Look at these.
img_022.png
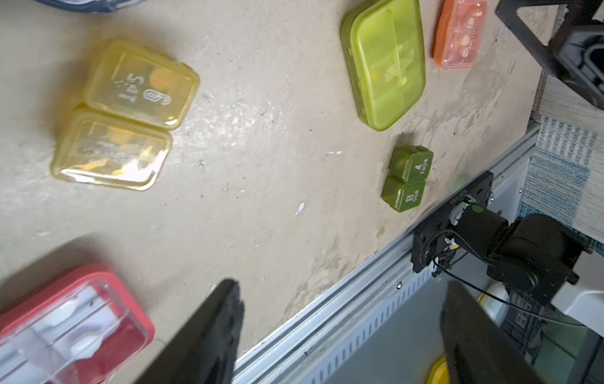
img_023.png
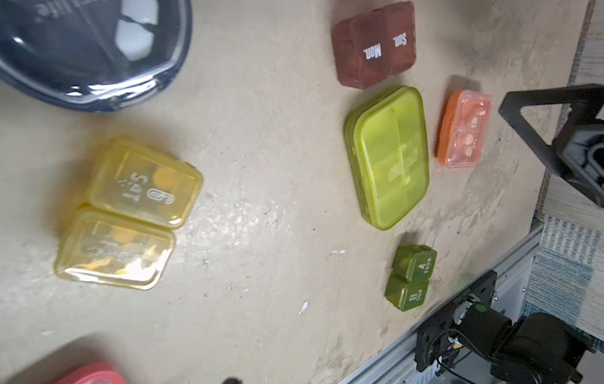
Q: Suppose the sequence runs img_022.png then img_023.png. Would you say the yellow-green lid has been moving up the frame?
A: no
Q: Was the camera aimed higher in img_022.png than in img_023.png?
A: no
